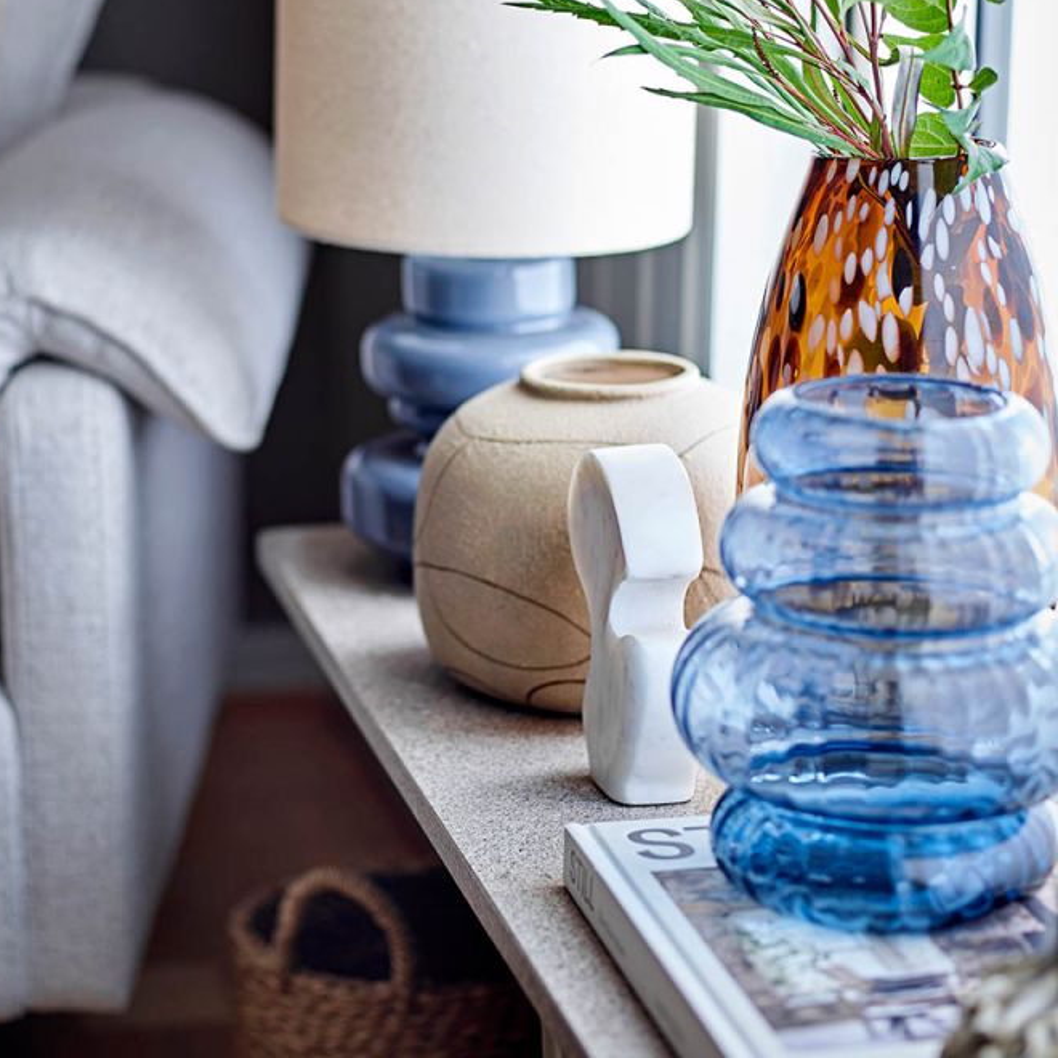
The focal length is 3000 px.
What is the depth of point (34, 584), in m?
2.040
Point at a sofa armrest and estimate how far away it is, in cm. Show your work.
Pixel: (104, 658)
Endpoints: (100, 1004), (109, 388)
Apparent size = sqrt((109 - 100)^2 + (1004 - 388)^2) = 616 px
Actual size ≈ 42.6 cm
Depth = focal length * actual size / apparent size = 3000 * 42.6 / 616 = 207.5 cm
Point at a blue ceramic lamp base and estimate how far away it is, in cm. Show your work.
Pixel: (454, 366)
Endpoints: (342, 516), (557, 257)
Apparent size = sqrt((557 - 342)^2 + (516 - 257)^2) = 337 px
Actual size ≈ 23.1 cm
Depth = focal length * actual size / apparent size = 3000 * 23.1 / 337 = 205.6 cm
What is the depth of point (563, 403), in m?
1.785
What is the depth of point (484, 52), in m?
1.871
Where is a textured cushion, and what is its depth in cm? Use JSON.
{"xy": [61, 286], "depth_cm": 201.2}
